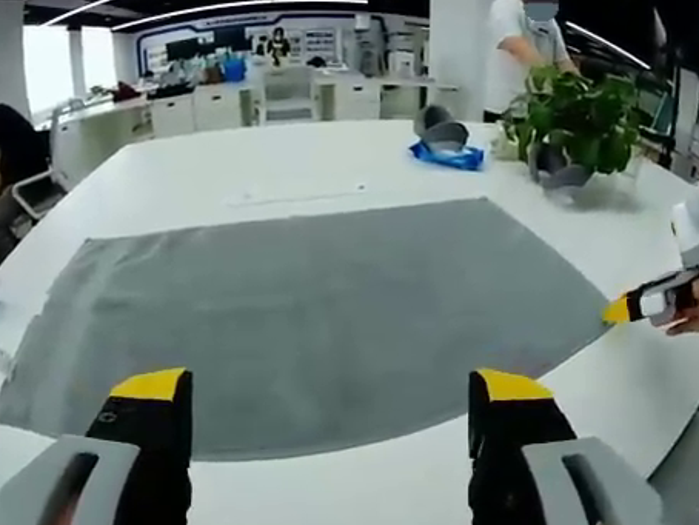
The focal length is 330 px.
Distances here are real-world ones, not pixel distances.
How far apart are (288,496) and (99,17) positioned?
24.754 feet

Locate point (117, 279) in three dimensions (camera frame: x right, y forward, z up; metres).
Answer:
(-0.299, 0.347, -0.030)

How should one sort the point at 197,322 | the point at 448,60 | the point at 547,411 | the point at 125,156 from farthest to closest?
the point at 448,60, the point at 125,156, the point at 197,322, the point at 547,411

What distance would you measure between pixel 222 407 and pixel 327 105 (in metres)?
2.763

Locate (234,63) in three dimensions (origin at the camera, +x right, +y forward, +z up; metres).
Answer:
(-1.218, 2.830, 2.066)

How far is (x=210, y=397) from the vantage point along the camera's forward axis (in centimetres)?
23.7

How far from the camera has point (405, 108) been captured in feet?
12.159

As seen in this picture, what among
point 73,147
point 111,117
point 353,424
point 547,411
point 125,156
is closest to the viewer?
point 547,411

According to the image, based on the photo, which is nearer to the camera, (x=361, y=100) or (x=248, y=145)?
(x=248, y=145)

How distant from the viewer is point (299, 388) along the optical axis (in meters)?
0.253

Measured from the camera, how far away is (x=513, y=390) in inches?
3.73

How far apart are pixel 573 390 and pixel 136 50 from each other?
7.804 metres

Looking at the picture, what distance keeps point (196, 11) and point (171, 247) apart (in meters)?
6.774

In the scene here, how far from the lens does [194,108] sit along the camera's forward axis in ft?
7.446

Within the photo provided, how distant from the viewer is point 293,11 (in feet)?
15.446

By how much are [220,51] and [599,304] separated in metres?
6.110

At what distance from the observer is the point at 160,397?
8.6cm

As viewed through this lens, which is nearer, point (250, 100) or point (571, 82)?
point (571, 82)

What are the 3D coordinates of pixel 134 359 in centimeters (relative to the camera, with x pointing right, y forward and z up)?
(-20.4, 25.6, -9.9)

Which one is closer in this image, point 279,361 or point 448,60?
point 279,361

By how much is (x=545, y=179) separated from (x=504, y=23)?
113.4 cm

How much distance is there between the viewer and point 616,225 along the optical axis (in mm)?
492

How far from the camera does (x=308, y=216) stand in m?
0.490
